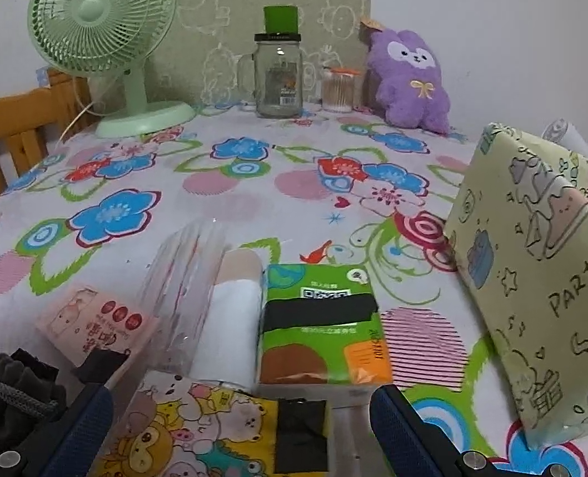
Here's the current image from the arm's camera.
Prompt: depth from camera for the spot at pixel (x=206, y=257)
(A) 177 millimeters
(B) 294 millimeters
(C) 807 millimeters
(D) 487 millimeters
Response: (A) 177 millimeters

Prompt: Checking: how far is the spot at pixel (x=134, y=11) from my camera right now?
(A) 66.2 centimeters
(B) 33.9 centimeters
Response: (B) 33.9 centimeters

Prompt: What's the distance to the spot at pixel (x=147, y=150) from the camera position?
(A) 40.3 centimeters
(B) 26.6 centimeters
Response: (A) 40.3 centimeters

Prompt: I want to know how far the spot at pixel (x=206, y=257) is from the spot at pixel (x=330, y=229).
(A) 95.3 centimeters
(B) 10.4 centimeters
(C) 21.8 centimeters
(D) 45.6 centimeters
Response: (B) 10.4 centimeters

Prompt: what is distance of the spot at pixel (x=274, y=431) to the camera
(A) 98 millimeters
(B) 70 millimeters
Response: (A) 98 millimeters

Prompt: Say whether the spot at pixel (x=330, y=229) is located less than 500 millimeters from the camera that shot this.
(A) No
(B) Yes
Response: (B) Yes

